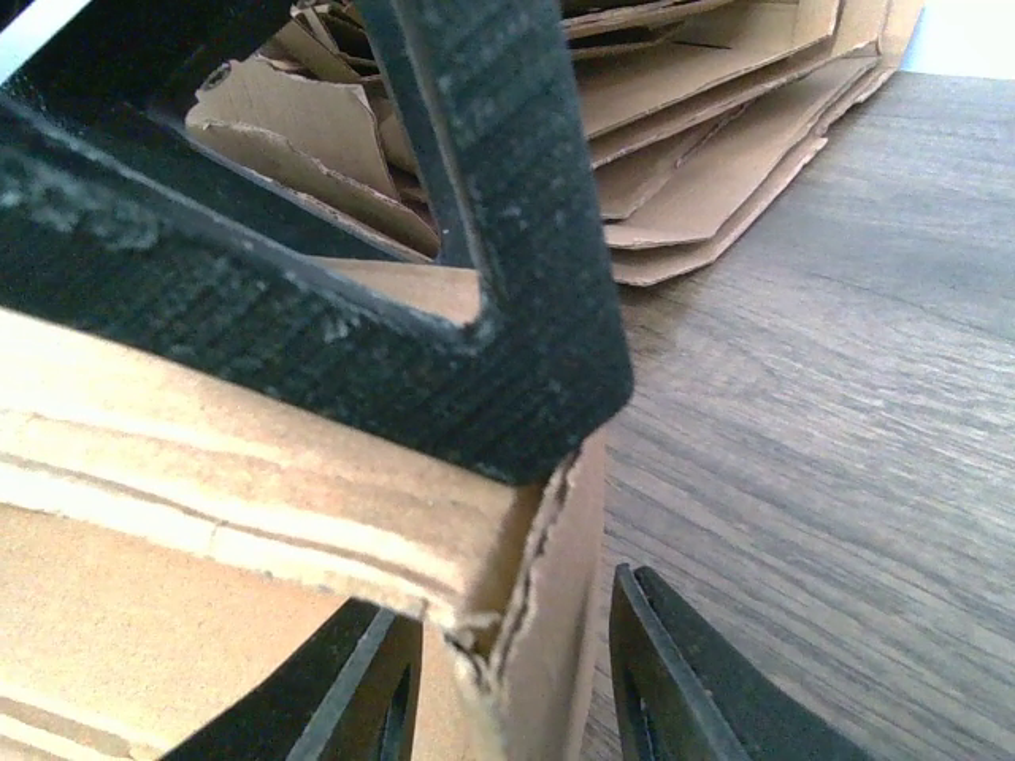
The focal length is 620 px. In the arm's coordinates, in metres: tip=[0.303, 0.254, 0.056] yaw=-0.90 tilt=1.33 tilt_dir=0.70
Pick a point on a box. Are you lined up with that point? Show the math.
Box: pixel (192, 519)
Going straight down, the gripper lands at: (536, 725)
Gap right in the picture ≈ -0.024 m
Gap up in the picture ≈ -0.018 m, ignoring height (the point only appears above the landing spot because of the viewpoint)
Picture right, in the arm's axes = (cos(yaw), sin(yaw)) = (cos(-0.90), sin(-0.90)) = (0.622, -0.783)
Picture up, in the arm's axes = (-sin(yaw), cos(yaw)) = (0.783, 0.622)
Move = gap right × picture right + gap up × picture up = -0.024 × (0.622, -0.783) + (-0.018) × (0.783, 0.622) = (-0.029, 0.008) m
New position = tip + move = (0.303, 0.254) + (-0.029, 0.008) = (0.274, 0.262) m
Length of the move = √((-0.029)² + 0.008²) = 0.030 m
Lined up (within 0.02 m)? 0.030 ≥ 0.02, so no
